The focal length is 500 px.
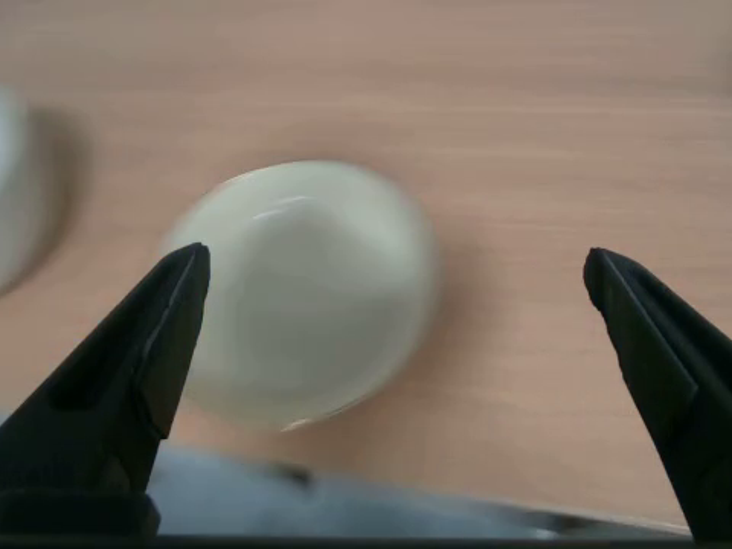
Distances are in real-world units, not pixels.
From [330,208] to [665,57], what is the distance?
10.75 inches

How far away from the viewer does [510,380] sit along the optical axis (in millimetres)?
246

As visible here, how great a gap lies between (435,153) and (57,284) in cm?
25.4

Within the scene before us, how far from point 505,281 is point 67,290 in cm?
26.1

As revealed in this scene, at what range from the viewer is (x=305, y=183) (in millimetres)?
300

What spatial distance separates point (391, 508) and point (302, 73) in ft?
1.045

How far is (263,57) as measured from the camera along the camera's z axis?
410 millimetres

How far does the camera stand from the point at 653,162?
0.309 m

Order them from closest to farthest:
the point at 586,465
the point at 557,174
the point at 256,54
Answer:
the point at 586,465 → the point at 557,174 → the point at 256,54

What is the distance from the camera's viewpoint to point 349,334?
0.875 ft

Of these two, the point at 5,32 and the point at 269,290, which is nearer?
the point at 269,290

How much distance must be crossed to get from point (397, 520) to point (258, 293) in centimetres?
14.0

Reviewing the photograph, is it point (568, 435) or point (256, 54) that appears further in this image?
point (256, 54)

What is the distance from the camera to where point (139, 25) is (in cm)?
45.8

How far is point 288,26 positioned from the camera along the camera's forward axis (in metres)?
0.431

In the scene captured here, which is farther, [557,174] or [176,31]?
[176,31]

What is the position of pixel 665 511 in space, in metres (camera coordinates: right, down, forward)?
(0.127, 0.101, 0.212)

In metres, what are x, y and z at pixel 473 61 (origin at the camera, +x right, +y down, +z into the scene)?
(0.082, -0.162, 0.379)

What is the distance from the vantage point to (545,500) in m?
0.219

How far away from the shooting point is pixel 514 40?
1.274ft

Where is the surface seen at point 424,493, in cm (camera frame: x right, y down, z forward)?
(2.7, 10.0, 22.8)

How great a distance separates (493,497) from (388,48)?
33.5cm

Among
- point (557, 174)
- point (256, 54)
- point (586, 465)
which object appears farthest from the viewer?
point (256, 54)
